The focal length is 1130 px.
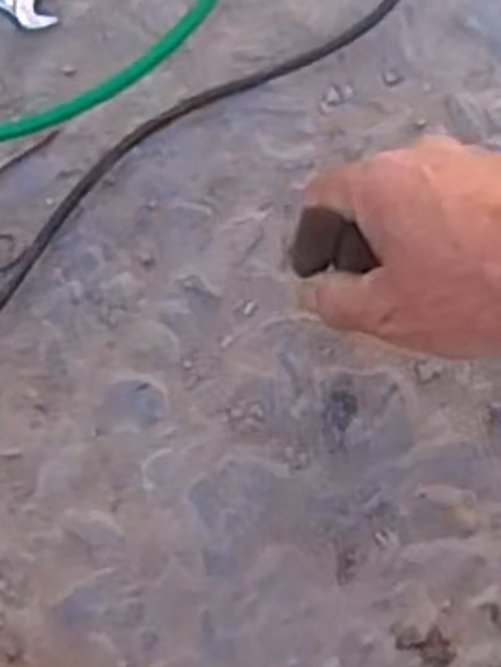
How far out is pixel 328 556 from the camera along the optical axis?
525 mm

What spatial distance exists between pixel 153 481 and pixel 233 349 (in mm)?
72

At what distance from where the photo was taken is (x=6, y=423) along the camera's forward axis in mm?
533

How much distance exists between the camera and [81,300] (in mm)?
546

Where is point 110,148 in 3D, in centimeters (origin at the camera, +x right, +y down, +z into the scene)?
(-7.1, -9.4, 56.2)

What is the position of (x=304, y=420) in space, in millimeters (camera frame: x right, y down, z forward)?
(24, 39, 539)

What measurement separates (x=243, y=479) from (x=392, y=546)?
0.236 ft

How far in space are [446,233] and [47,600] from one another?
24.4cm

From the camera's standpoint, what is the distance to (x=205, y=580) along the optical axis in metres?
0.521

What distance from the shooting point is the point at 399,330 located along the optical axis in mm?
434

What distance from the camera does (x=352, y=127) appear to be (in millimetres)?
572

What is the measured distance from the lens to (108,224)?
0.553 m

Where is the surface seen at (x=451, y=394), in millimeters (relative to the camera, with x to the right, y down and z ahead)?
(93, 27, 547)

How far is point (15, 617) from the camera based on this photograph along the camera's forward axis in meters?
0.513

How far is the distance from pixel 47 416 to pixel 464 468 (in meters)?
0.195

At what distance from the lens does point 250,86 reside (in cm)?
57.6

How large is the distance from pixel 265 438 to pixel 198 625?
8.7 cm

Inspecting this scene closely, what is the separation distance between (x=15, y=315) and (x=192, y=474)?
113mm
